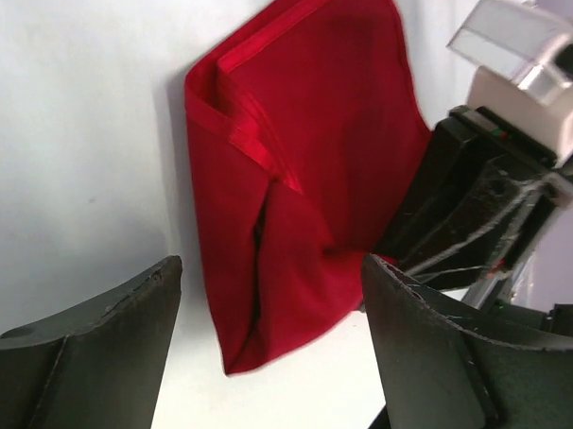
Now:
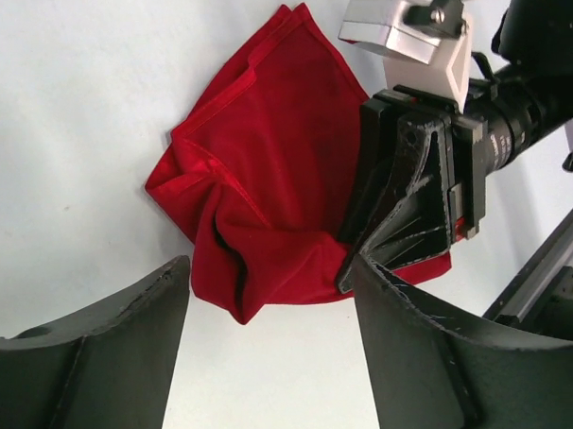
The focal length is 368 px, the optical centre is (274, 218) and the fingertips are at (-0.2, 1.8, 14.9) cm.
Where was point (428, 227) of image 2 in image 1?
[468, 265]
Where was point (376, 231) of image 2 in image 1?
[420, 265]
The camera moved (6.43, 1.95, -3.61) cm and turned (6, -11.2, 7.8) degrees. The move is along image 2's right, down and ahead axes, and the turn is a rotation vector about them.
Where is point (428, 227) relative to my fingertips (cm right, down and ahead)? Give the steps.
Same point in image 1: (468, 265)
Lens distortion: small
With the camera's turn undone = (468, 265) rotated by (-6, 11.2, -7.8) degrees = (585, 278)
Disparity in x = 585 - 428 = 157 px
Pixels from centre = 585 - 274 = 311 px
Depth = (focal length × move right - pixels from centre × move ahead) / disparity = (368 × 6.43 - 311 × (-3.61)) / 157 = (2366.24 - (-1122.71)) / 157 = 3488.95 / 157 = 22.2 cm
Right of the camera = (x - centre x) × depth / focal length = (428 - 274) × 22.2 / 368 = 9.3 cm
Down from the camera = (y - centre y) × depth / focal length = (227 - 218) × 22.2 / 368 = 0.5 cm
Offset = (right, down, depth) - fingertips = (9.3, 0.5, 22.2) - (-0.2, 1.8, 14.9) = (9.5, -1.3, 7.3) cm
Is that point where the fingertips would close? no
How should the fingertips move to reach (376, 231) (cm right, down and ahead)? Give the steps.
Same point in image 1: (420, 265)
Lens distortion: small
With the camera's turn undone = (420, 265) rotated by (-6, 11.2, -7.8) degrees = (524, 284)
Disparity in x = 524 - 376 = 148 px
Pixels from centre = 524 - 274 = 250 px
Depth = (focal length × move right - pixels from centre × move ahead) / disparity = (368 × 6.43 - 250 × (-3.61)) / 148 = (2366.24 - (-902.5)) / 148 = 3268.74 / 148 = 22.1 cm
Right of the camera = (x - centre x) × depth / focal length = (376 - 274) × 22.1 / 368 = 6.1 cm
Down from the camera = (y - centre y) × depth / focal length = (231 - 218) × 22.1 / 368 = 0.8 cm
Offset = (right, down, depth) - fingertips = (6.1, 0.8, 22.1) - (-0.2, 1.8, 14.9) = (6.3, -1.0, 7.2) cm
Is that point where the fingertips would close? no
